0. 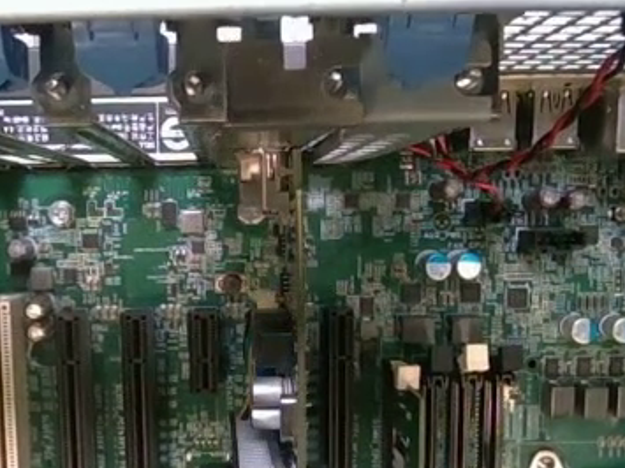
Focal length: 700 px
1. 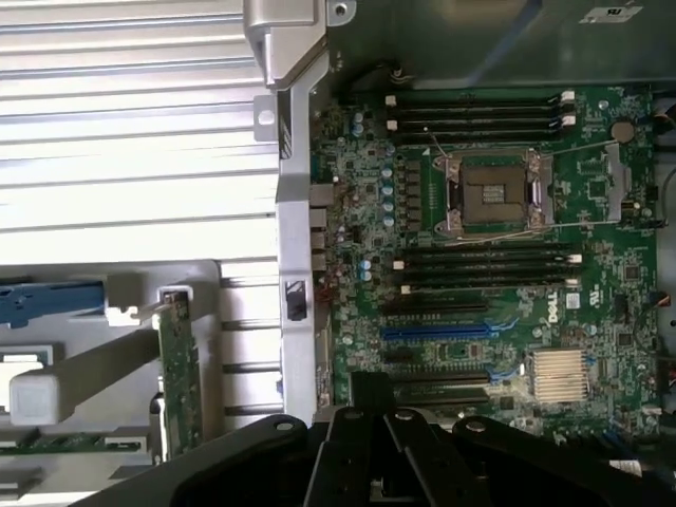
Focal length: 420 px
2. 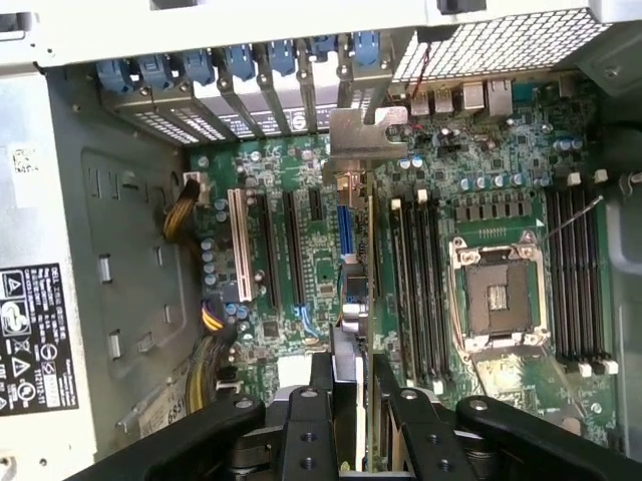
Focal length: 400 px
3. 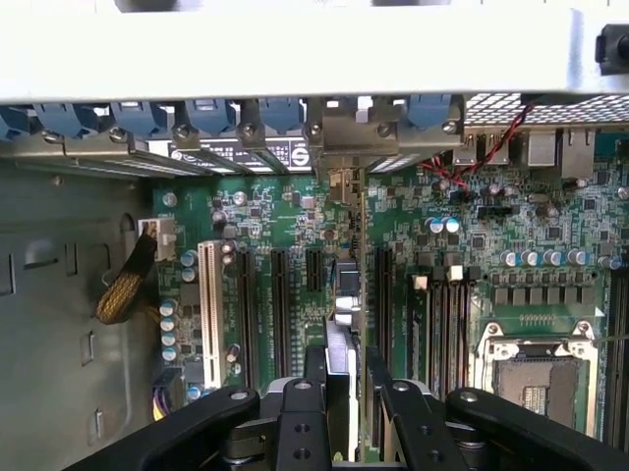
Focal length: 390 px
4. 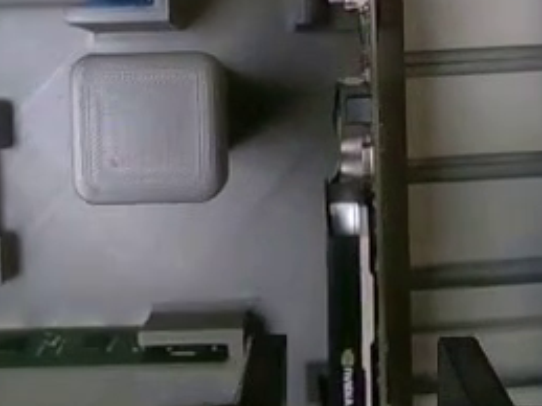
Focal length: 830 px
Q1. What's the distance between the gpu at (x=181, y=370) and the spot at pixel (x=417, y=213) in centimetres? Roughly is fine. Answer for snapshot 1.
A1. 23 cm.

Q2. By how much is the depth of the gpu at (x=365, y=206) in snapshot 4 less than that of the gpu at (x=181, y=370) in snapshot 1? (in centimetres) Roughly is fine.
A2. 10 cm.

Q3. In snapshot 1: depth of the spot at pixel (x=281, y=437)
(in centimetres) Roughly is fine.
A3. 10 cm.

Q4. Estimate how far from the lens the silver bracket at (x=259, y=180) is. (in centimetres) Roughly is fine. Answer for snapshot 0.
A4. 20 cm.

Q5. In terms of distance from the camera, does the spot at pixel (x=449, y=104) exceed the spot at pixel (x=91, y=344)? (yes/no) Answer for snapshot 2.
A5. Yes.

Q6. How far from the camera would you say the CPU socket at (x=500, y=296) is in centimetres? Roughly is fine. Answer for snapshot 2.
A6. 31 cm.

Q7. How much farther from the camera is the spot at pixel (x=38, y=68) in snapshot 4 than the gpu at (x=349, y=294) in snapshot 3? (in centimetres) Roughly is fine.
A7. 15 cm.

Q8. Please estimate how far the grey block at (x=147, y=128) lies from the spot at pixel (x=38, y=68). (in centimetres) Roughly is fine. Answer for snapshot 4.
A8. 16 cm.

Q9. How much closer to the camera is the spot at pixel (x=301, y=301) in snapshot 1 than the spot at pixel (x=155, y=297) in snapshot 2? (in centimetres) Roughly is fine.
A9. 4 cm.

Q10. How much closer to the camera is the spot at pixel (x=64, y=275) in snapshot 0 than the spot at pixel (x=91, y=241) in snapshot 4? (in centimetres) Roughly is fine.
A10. 10 cm.

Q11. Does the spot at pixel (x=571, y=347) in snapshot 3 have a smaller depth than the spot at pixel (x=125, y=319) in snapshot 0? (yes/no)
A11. No.

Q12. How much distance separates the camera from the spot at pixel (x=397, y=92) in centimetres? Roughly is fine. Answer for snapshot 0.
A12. 11 cm.

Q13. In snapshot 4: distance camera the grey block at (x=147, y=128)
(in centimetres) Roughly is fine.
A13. 16 cm.

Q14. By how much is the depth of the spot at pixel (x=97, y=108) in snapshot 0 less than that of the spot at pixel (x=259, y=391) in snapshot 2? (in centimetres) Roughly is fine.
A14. 22 cm.

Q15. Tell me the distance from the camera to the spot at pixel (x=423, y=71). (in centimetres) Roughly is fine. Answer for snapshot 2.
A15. 24 cm.

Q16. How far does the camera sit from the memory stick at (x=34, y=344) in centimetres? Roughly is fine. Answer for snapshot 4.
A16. 29 cm.

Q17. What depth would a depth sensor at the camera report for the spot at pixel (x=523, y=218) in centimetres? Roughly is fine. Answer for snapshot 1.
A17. 35 cm.

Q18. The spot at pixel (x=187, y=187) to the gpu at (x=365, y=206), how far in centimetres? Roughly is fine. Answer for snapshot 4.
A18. 8 cm.

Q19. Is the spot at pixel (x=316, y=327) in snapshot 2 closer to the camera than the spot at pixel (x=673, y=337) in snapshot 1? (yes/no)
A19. Yes.

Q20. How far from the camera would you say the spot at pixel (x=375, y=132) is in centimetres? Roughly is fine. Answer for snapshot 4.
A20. 22 cm.

